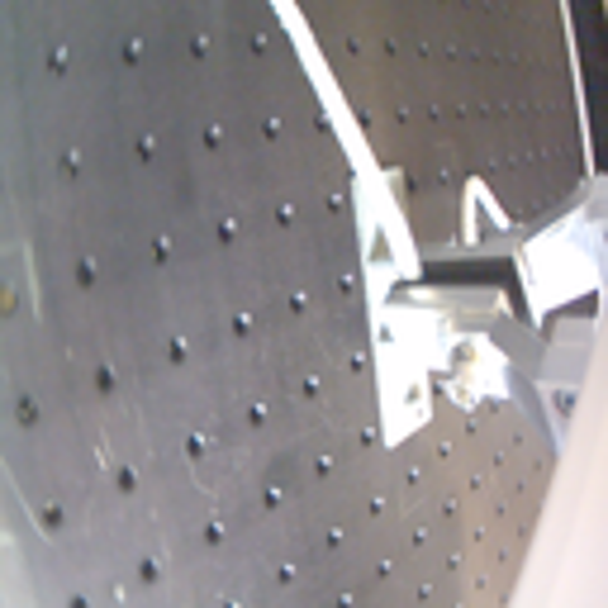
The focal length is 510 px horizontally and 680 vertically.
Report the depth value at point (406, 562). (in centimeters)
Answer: 22.3 cm
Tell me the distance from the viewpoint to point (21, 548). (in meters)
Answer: 0.126 m
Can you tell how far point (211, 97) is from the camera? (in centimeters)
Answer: 16.4 cm
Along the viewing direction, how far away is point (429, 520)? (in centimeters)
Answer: 23.3 cm
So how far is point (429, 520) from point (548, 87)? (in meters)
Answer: 0.244 m
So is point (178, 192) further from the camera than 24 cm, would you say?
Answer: Nope
